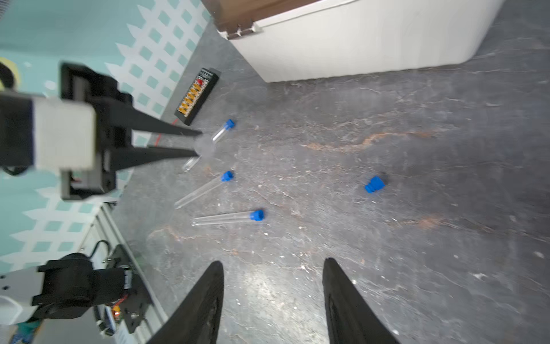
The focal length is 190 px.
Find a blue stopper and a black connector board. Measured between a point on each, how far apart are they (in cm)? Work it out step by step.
Blue stopper: at (377, 184), depth ≈ 23.9 cm
Black connector board: at (201, 87), depth ≈ 49.9 cm
Gap in the image plane ≈ 37.6 cm
Depth gap = 49.9 − 23.9 = 26.0 cm
Total distance = √(gap in the image plane² + depth gap²) = √(37.6² + 26.0²) = 45.7 cm
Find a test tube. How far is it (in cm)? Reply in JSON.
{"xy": [226, 177], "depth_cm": 36.8}
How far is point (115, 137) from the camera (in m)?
0.169
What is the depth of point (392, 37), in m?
0.234
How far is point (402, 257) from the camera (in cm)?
21.5
